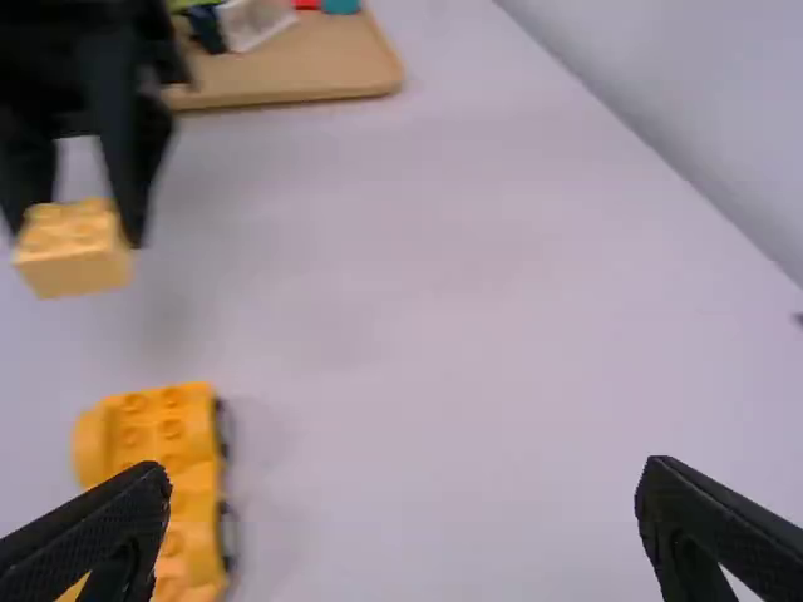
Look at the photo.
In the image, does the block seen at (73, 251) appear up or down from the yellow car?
up
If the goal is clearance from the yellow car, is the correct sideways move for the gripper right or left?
right
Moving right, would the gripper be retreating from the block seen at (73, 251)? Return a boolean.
true
